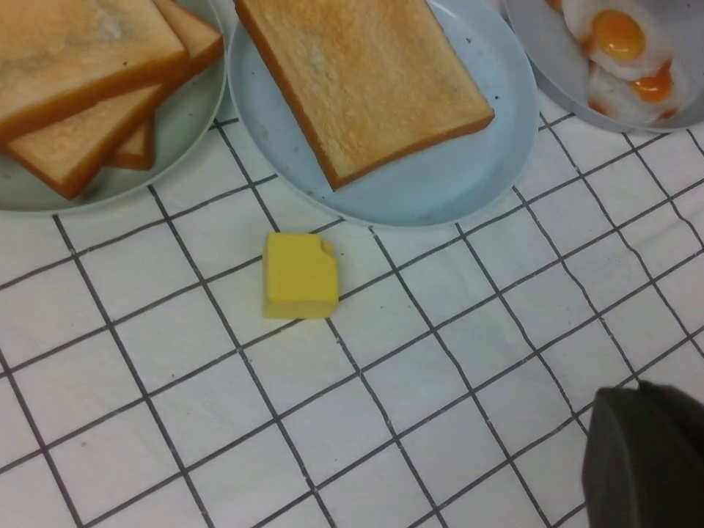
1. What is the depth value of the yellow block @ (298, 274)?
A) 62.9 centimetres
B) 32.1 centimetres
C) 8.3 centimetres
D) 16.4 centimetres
B)
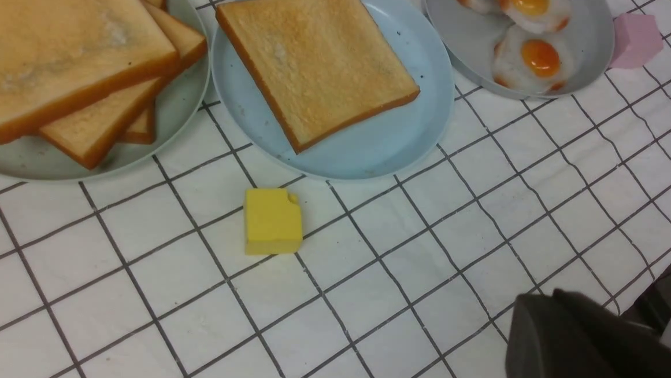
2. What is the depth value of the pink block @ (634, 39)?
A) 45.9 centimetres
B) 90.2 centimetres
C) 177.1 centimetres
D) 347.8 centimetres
A)
